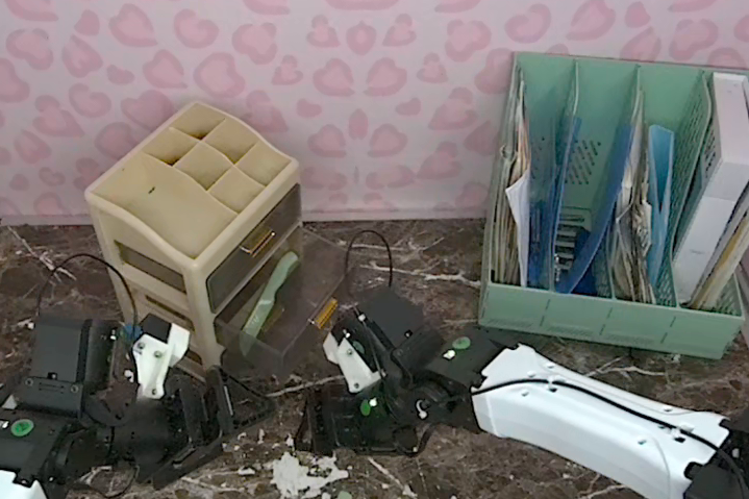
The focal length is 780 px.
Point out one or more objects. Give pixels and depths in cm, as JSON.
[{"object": "white book in rack", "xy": [746, 167], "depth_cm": 93.7}, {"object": "blue folders in rack", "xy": [552, 168], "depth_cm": 98.6}, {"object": "green file organizer rack", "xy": [623, 193], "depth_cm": 95.1}]
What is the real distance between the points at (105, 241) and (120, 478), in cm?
29.3
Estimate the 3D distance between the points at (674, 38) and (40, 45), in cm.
84.8
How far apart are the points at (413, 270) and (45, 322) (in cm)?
66.8
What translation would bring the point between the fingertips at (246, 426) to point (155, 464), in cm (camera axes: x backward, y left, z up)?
7.3, 7.3, -2.0
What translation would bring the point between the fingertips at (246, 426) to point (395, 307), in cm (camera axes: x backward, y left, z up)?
6.2, -13.9, 11.8
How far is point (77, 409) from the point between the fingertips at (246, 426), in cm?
20.0
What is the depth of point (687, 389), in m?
1.034
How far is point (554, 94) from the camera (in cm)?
108.9
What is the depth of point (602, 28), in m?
1.033
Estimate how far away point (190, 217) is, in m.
0.897
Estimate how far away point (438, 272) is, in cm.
117.0
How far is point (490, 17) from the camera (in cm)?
101.9
